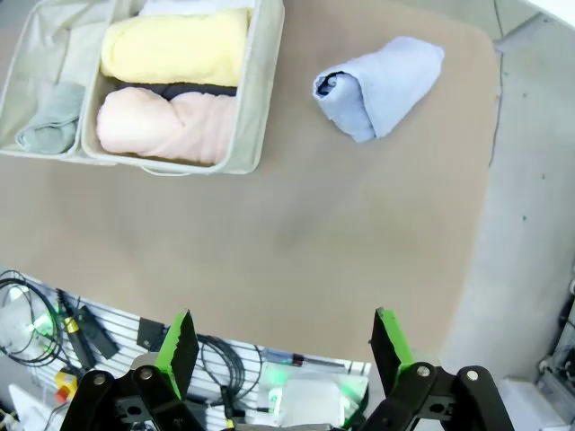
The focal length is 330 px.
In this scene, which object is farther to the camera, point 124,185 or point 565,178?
point 565,178

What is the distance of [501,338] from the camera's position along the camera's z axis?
4.485ft

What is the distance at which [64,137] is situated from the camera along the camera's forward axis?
0.392 m

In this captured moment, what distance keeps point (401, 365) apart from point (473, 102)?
481 mm

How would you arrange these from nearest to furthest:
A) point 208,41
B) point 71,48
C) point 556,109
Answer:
1. point 208,41
2. point 71,48
3. point 556,109

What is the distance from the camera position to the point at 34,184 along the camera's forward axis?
0.545 meters

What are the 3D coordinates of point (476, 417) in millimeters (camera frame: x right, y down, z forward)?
(59, 61, 76)

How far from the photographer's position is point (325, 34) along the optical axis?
447 mm

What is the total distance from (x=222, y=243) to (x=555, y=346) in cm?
197.5

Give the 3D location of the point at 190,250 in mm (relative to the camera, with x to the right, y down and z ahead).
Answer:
(-159, 45, 518)

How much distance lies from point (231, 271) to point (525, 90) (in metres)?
1.625

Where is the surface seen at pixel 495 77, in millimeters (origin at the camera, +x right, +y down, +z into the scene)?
(342, -238, 422)

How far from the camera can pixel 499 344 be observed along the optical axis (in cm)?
137.1

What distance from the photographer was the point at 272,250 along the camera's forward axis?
0.501 m

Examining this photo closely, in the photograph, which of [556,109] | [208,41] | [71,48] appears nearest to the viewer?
[208,41]

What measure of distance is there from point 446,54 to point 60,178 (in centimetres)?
73.4

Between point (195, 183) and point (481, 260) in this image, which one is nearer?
point (195, 183)

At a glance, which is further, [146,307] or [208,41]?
[146,307]

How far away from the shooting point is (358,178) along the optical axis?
472 millimetres

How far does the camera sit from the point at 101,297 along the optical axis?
0.553 meters

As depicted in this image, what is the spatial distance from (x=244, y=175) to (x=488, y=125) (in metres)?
0.398

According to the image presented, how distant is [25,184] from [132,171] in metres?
0.313

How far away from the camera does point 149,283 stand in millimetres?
535
